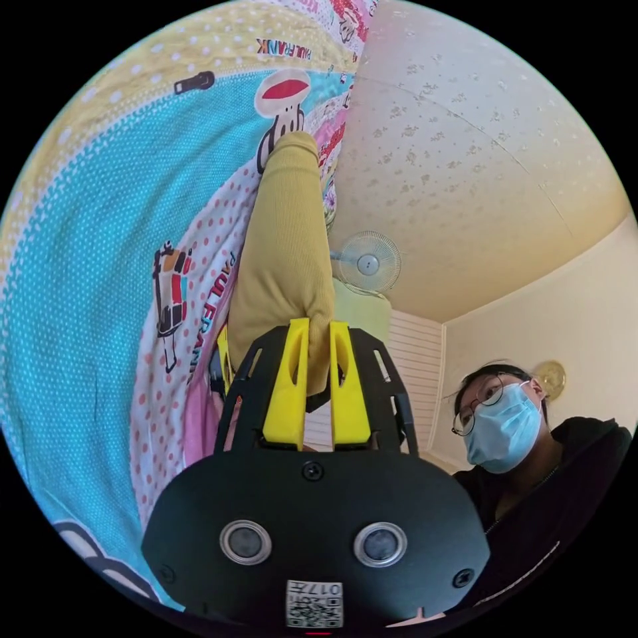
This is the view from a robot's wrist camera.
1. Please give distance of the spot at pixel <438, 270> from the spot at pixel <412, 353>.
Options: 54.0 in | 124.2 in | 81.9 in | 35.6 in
54.0 in
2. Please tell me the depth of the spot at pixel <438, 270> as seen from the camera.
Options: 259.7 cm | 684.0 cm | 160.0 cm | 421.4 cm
160.0 cm
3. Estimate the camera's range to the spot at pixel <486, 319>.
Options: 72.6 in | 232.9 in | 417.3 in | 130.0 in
72.6 in
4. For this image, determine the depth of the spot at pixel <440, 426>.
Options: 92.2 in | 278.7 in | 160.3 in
92.2 in
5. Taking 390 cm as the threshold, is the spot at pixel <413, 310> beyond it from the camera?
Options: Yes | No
No
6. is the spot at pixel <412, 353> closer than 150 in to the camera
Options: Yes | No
Yes
